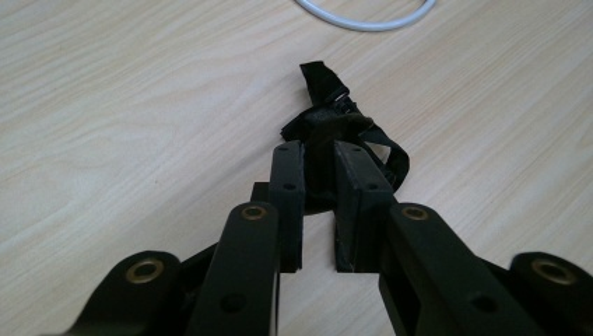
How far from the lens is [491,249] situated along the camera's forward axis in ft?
0.62

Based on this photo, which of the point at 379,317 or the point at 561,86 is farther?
the point at 561,86

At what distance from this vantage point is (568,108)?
0.22 meters

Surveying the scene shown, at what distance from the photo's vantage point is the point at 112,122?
0.18m

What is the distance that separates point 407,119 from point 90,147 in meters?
0.20

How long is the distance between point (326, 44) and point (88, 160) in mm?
164

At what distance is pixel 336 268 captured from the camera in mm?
172

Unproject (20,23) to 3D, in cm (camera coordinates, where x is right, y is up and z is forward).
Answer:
(-16.9, 8.9, 18.5)

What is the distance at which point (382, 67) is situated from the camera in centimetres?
21.0

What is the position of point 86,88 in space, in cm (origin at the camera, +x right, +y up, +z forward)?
(-12.6, 4.7, 18.0)

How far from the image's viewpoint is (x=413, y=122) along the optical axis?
203 millimetres

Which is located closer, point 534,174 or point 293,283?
point 293,283

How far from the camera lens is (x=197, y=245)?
166 millimetres

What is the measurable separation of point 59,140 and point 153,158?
0.173 ft

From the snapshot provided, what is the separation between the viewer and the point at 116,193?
0.548 feet

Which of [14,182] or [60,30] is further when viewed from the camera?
[60,30]

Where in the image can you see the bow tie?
(334, 129)

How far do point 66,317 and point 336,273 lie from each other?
0.14 metres
